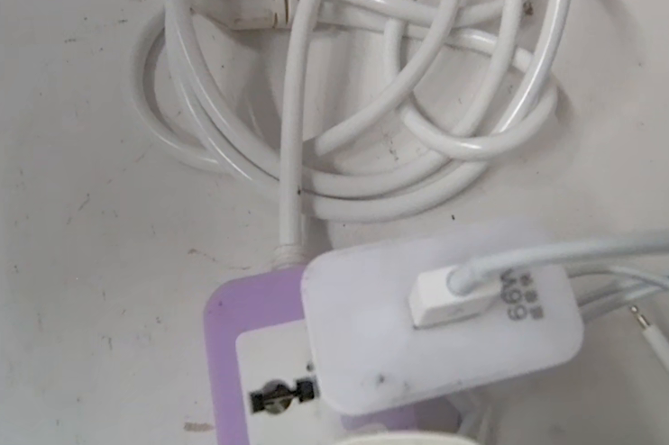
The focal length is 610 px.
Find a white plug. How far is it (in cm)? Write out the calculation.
Pixel: (435, 304)
Edges: (408, 303), (501, 282)
Span in the image = √((501 − 408)² + (303 − 282)²) = 95 px
True span ≈ 1.7 cm
Depth = focal length × true span ÷ span in the image = 610 × 1.7 ÷ 95 = 10.9 cm
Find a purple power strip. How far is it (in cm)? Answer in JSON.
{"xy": [249, 304], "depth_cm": 16.0}
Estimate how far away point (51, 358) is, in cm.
17.8
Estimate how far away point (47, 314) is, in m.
0.183
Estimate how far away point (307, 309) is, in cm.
10.9
